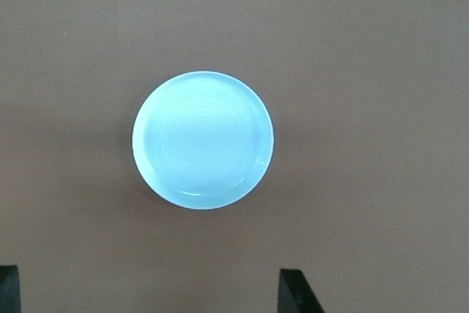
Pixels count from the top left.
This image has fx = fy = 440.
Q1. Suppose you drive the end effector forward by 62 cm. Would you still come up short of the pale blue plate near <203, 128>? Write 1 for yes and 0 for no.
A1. 0

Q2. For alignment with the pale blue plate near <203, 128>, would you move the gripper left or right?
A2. I'm going with right.

